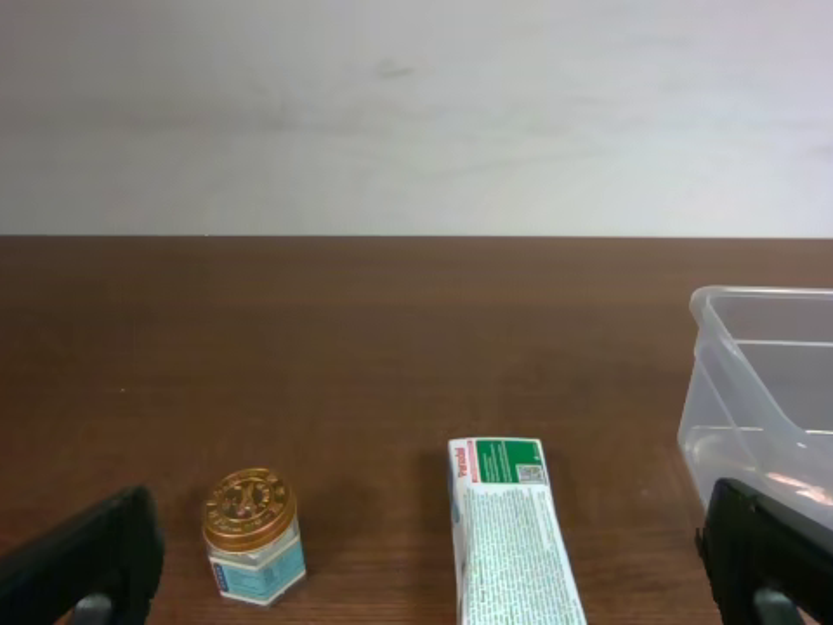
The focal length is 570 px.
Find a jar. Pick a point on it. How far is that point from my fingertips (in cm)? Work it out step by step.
Where the fingertips would meet: pixel (430, 513), depth ~ 9.5 cm
Jar: pixel (252, 532), depth ~ 23.7 cm
Ahead = object depth - fingertip depth = 23.7 - 9.5 = 14.2 cm
Right of the fingertips ~ -7.7 cm
Down from the fingertips ~ 5.8 cm
Distance = sqrt(ahead**2 + right**2 + down**2) = sqrt(14.2**2 + (-7.7)**2 + 5.8**2) = 17.2 cm
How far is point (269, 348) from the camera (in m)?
0.44
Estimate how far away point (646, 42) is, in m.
0.53
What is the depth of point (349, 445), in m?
0.35
